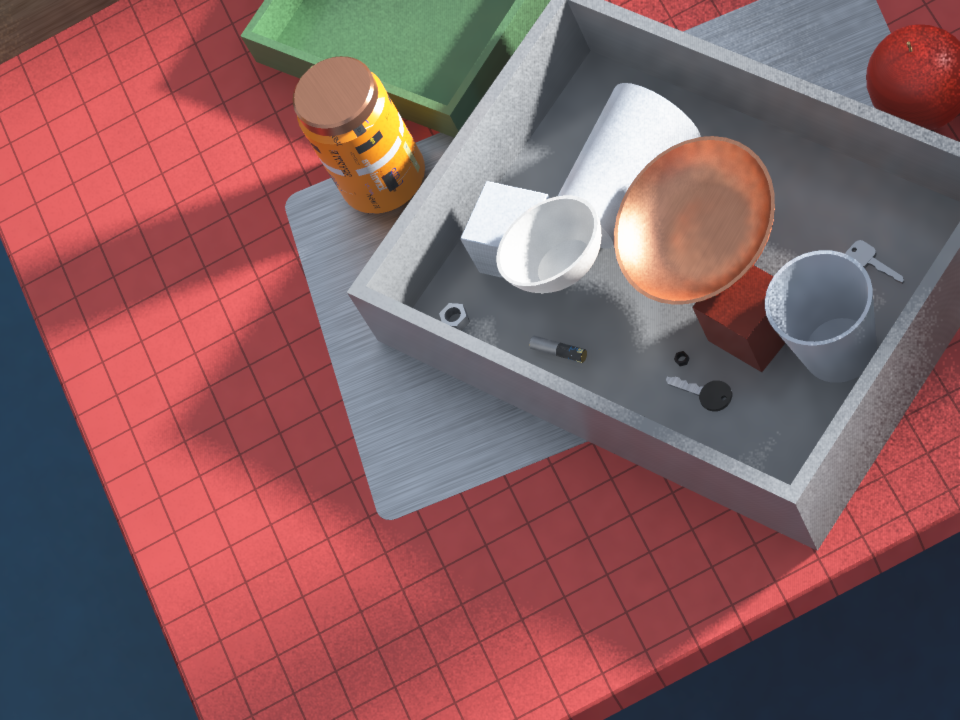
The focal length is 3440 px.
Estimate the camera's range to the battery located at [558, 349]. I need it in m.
2.55 meters

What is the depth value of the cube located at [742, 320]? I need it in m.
2.47 meters

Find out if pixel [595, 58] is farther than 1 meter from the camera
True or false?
true

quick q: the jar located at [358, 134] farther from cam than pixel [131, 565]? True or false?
false

